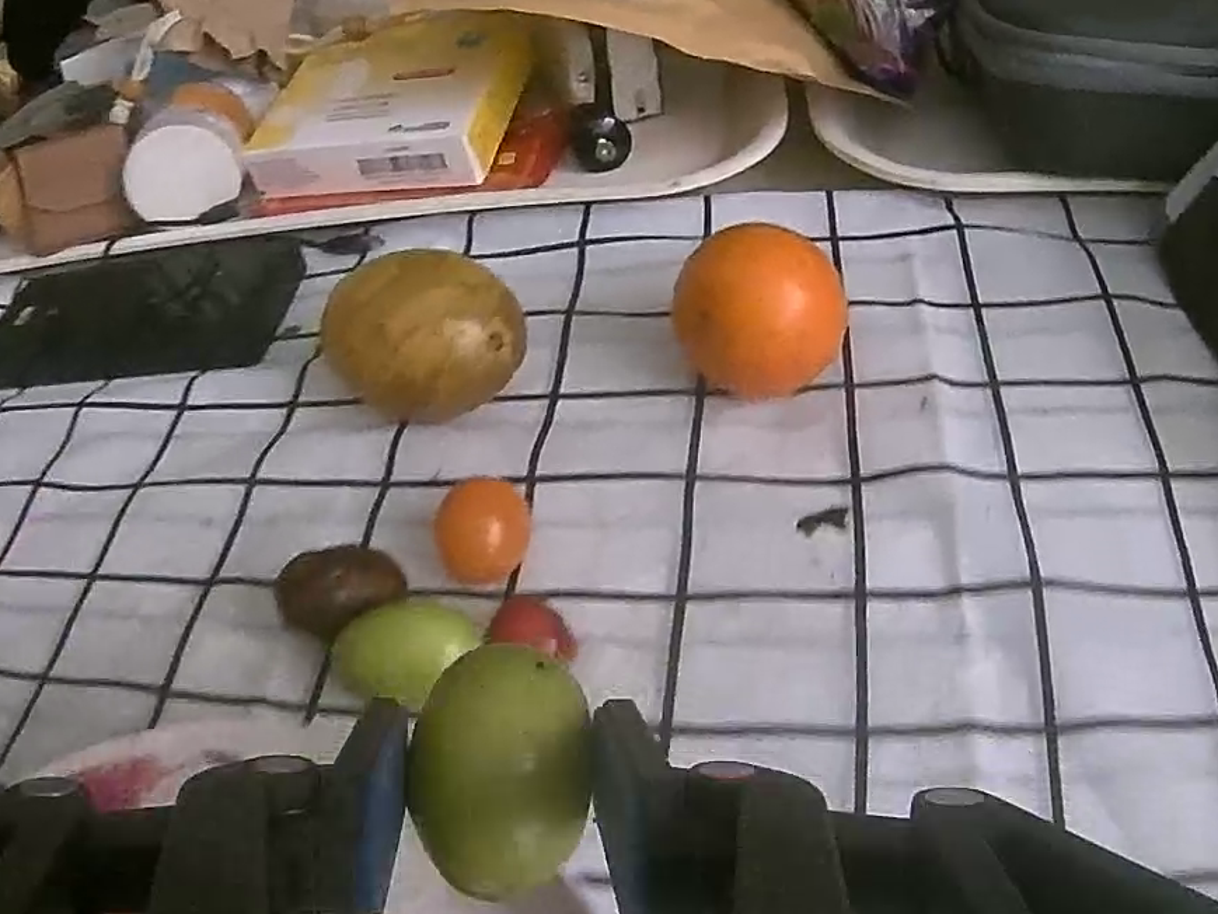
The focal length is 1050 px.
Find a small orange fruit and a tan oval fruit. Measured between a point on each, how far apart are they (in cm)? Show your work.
Small orange fruit: pixel (758, 309), depth ≈ 28.6 cm
Tan oval fruit: pixel (423, 327), depth ≈ 30.7 cm
Offset across the image ≈ 9.5 cm
Depth offset = 30.7 − 28.6 = 2.1 cm
Total distance = √(offset across the image² + depth offset²) = √(9.5² + 2.1²) = 9.7 cm
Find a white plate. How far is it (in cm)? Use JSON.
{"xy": [719, 125], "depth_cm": 42.1}
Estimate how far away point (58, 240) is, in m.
0.449
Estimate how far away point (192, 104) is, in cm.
44.0
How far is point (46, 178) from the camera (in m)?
0.434
